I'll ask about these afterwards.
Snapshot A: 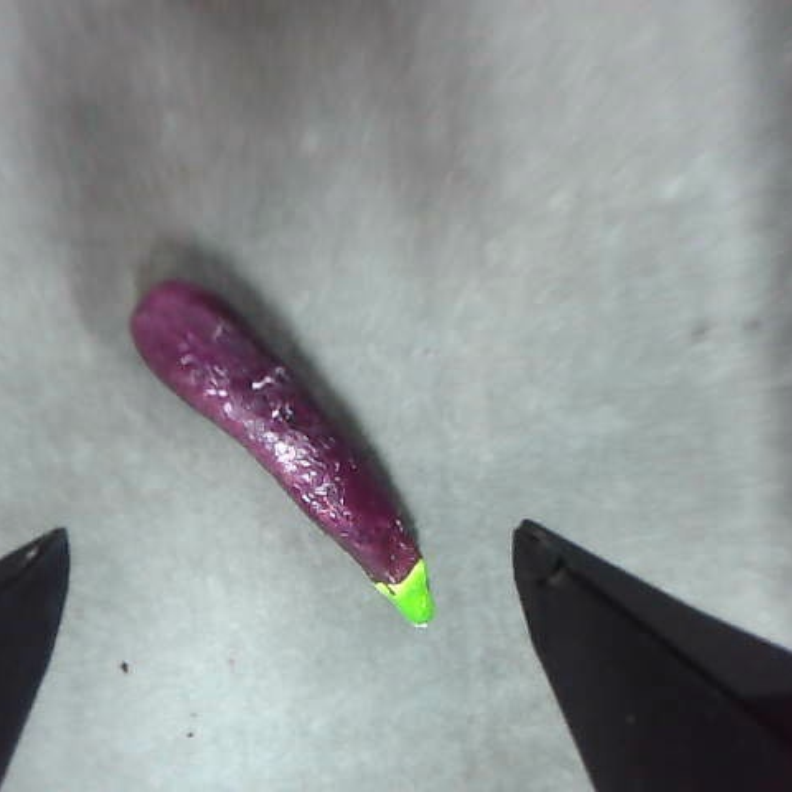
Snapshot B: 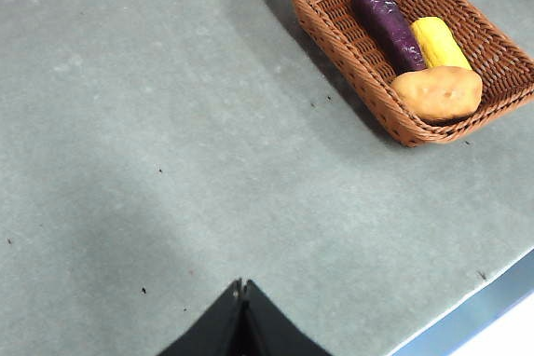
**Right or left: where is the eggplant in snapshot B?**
right

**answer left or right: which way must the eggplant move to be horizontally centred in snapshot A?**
right

